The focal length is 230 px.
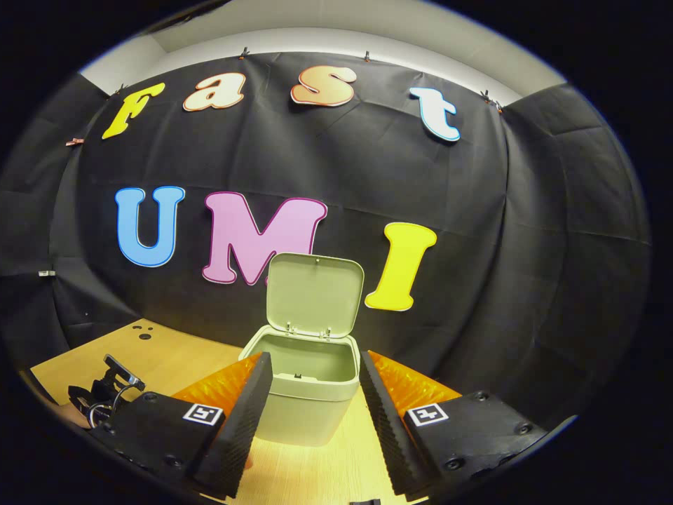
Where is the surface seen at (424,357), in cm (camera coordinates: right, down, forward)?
(33.6, 43.2, 70.9)

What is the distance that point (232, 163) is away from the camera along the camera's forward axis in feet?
1.780

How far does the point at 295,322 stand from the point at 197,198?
1.560 ft

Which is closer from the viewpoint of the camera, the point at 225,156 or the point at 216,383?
the point at 216,383

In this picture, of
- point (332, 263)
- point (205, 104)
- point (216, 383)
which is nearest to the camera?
point (216, 383)

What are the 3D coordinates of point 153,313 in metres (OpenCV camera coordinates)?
(-0.754, 0.280, 0.673)

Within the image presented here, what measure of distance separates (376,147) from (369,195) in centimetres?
16.4

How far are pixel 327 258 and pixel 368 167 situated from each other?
1.071 feet

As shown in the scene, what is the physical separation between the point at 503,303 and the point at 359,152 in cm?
66.4

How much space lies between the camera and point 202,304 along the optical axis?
63.2cm

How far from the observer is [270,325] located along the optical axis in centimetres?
46.3

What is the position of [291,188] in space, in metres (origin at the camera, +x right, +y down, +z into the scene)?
(-0.114, -0.193, 0.566)

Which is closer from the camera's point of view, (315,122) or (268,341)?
(268,341)

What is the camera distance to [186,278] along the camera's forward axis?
596 mm

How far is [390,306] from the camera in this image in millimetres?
652

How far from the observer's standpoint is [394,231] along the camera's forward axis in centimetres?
59.4

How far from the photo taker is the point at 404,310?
663mm

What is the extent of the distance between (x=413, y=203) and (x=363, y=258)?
223 millimetres

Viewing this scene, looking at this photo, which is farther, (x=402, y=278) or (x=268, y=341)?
(x=402, y=278)

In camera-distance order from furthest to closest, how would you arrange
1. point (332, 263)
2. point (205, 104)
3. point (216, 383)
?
point (205, 104) > point (332, 263) > point (216, 383)

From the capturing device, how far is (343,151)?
1.849ft

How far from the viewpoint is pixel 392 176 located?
1.899 feet

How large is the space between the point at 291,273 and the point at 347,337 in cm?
19.6
